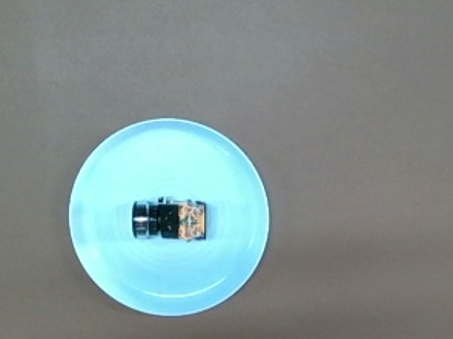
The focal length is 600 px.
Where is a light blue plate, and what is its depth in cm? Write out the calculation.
Location: (163, 157)
Endpoints: (69, 217), (267, 217)
Size in pixels = 267 − 69 = 198 px
Physical size ≈ 18.4 cm
Depth = focal length × physical size / size in pixels = 600 × 18.4 / 198 = 55.8 cm
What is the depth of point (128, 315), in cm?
58.6
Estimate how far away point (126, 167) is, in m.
0.555
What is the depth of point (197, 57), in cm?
54.3
